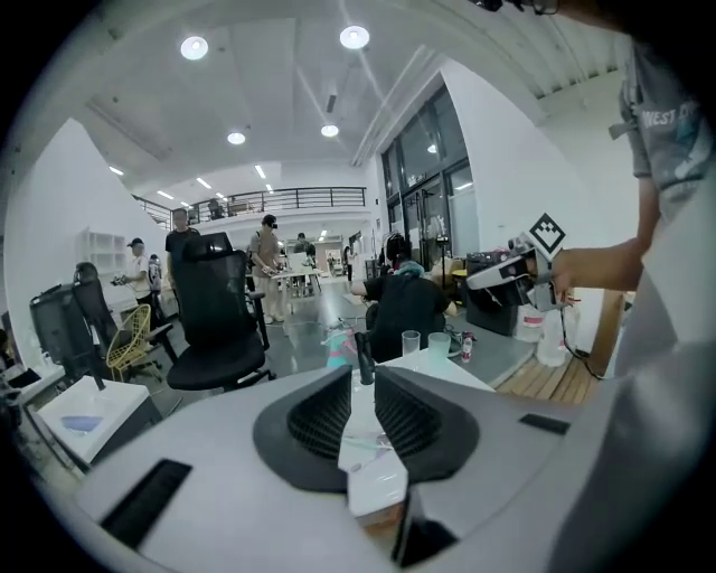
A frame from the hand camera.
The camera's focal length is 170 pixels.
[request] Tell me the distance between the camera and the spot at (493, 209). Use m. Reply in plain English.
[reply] The distance from the camera to the spot at (493, 209) is 1.89 m.
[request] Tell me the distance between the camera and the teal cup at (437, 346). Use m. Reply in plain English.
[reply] The distance from the camera to the teal cup at (437, 346) is 0.53 m.
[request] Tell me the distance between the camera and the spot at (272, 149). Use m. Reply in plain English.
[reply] The distance from the camera to the spot at (272, 149) is 4.51 m.
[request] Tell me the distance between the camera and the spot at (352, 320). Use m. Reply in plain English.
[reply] The distance from the camera to the spot at (352, 320) is 2.36 m.
